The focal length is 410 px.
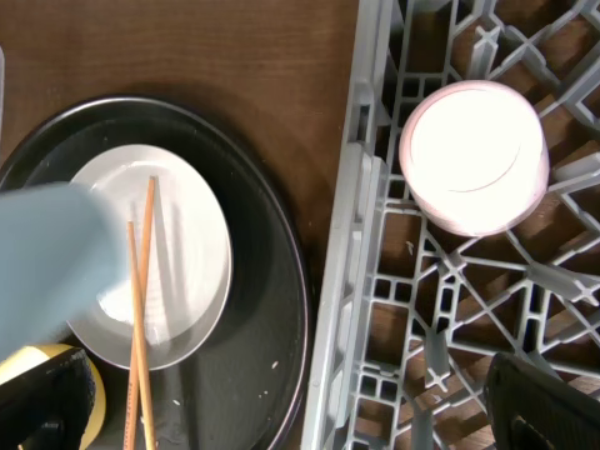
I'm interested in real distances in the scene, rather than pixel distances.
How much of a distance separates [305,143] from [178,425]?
25.7 cm

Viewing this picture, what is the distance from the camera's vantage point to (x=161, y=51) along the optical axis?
0.353 m

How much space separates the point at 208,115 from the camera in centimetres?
31.2

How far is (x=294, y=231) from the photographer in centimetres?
29.3

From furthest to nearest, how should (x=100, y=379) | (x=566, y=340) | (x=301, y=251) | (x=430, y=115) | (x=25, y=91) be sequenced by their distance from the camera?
(x=25, y=91) > (x=100, y=379) > (x=301, y=251) > (x=566, y=340) > (x=430, y=115)

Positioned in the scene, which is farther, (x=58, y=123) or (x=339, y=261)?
(x=58, y=123)

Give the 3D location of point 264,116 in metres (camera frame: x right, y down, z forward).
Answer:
(-0.029, -0.086, 0.323)

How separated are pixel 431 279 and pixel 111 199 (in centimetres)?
27.7

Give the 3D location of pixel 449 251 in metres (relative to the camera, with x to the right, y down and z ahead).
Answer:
(0.097, 0.017, 0.267)

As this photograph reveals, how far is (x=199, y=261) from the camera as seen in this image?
0.330 m

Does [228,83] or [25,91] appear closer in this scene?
[228,83]

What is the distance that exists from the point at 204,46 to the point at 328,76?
0.115 meters

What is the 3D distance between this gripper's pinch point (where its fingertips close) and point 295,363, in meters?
0.217

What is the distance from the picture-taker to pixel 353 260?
0.211 meters

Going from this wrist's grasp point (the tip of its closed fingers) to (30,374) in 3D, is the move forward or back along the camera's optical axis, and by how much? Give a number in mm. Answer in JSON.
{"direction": "back", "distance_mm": 20}

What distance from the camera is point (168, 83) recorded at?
1.151 ft

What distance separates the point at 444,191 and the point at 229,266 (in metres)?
0.179

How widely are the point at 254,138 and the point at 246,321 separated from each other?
0.481 ft

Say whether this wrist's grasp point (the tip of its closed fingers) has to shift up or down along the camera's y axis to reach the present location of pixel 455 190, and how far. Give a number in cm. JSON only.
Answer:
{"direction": "up", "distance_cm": 4.9}

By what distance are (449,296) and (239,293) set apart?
0.156 meters

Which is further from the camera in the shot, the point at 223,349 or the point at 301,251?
the point at 223,349

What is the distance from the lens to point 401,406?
0.906 ft

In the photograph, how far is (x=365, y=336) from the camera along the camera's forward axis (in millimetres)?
285

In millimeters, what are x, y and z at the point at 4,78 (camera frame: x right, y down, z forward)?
(-314, -156, 414)

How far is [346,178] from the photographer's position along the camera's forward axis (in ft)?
0.650

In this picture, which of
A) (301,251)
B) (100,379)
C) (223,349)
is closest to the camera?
(301,251)

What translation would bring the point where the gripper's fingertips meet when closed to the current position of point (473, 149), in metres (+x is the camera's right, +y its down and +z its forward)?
(0.077, -0.067, 0.079)
